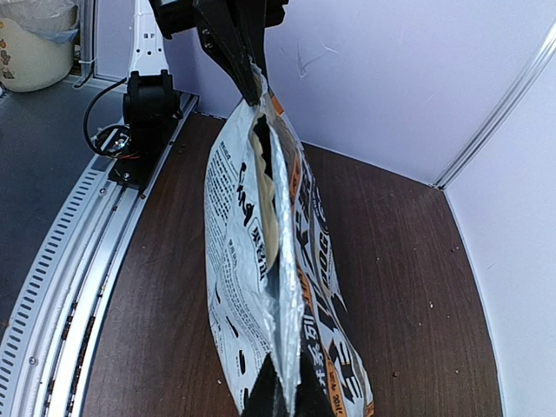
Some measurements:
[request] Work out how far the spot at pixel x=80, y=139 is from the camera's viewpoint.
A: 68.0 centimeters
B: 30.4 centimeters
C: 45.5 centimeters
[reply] C
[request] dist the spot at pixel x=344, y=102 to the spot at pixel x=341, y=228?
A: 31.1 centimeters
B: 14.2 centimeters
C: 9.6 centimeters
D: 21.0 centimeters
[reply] A
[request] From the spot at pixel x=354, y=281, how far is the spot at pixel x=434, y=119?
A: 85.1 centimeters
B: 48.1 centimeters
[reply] B
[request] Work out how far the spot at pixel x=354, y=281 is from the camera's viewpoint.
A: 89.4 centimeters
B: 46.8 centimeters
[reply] B
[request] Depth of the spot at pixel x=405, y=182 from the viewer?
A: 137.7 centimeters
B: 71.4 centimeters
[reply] B
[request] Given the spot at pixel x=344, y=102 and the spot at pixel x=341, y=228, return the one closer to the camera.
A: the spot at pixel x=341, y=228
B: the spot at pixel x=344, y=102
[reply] A
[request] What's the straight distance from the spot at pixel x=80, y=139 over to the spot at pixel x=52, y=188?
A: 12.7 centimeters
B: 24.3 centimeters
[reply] A
